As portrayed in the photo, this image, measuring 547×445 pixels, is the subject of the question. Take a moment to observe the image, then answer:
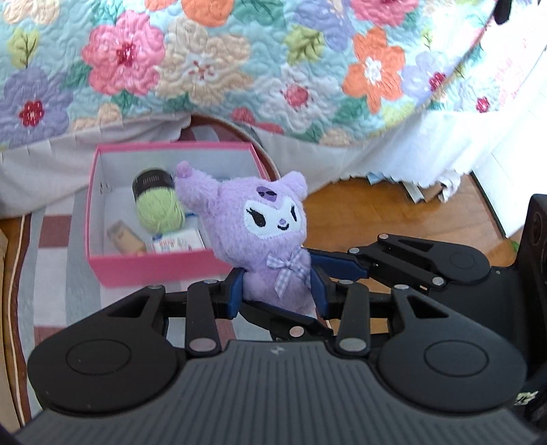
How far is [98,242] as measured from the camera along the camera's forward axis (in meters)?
0.310

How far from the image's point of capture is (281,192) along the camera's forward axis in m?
0.155

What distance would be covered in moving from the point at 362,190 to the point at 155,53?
2.056 ft

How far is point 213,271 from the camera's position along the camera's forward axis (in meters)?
0.378

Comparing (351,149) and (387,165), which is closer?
(351,149)

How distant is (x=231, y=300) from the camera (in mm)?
100

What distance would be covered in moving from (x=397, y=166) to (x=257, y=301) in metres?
0.647

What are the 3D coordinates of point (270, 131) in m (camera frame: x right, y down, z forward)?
(-0.011, -0.146, 0.452)

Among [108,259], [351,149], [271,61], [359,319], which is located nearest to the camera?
[359,319]

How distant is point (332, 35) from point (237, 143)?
24.6cm

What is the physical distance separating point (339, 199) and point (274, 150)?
0.834 ft

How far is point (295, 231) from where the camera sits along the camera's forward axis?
14.7 centimetres

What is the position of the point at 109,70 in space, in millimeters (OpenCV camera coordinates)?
(-270, -228, 302)

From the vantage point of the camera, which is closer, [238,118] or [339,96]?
[339,96]

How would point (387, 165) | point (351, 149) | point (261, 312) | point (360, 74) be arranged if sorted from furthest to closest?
point (387, 165) > point (351, 149) > point (360, 74) > point (261, 312)

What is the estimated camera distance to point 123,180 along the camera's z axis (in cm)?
40.8

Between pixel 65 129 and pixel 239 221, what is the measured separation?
39.8 centimetres

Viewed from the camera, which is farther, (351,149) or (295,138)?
(351,149)

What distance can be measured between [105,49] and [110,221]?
0.949 ft

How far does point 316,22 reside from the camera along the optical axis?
10.90 inches

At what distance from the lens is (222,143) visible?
43.2 cm

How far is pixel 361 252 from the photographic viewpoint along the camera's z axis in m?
0.163

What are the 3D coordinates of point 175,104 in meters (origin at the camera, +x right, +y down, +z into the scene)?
(-0.170, -0.183, 0.384)
